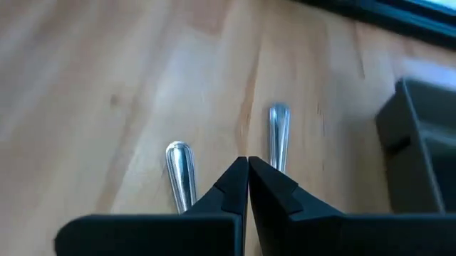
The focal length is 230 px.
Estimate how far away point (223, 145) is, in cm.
19.9
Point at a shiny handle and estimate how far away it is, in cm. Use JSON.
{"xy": [179, 155], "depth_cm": 18.6}
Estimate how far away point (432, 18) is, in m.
0.336
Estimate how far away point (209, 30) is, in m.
0.260
